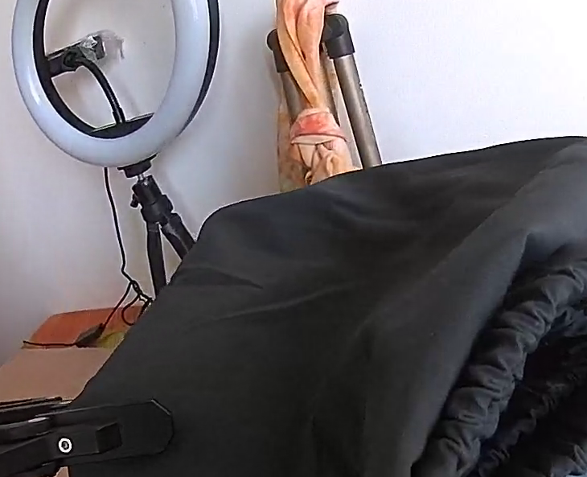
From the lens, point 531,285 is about 7.5 cm away.
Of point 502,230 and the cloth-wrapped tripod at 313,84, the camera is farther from the cloth-wrapped tripod at 313,84.
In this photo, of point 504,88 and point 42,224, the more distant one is point 42,224.
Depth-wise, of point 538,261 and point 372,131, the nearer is point 538,261.
